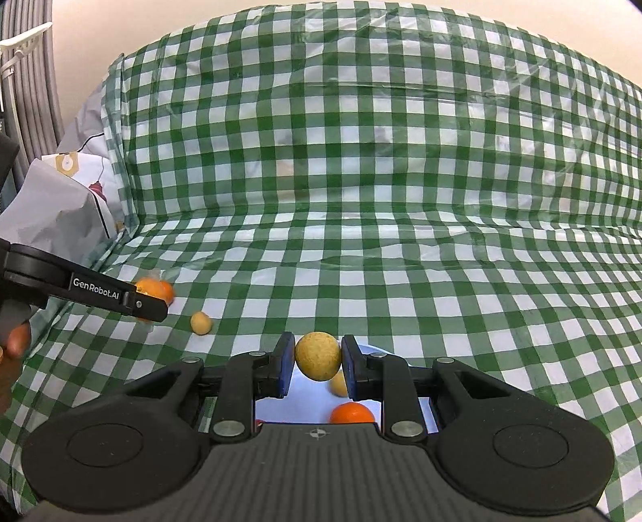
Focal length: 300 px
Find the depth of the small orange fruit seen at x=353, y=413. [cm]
Roughly 23.0 cm from the viewpoint.

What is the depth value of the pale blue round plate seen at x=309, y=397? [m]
The camera is 0.274 m from the pale blue round plate seen at x=309, y=397.

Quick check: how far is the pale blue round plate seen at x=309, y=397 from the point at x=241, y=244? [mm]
About 310 mm, straight-line.

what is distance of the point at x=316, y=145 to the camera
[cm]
The depth is 53.8 cm.

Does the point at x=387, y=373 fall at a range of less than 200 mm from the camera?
yes

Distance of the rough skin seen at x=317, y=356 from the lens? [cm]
About 13.3 cm from the camera.

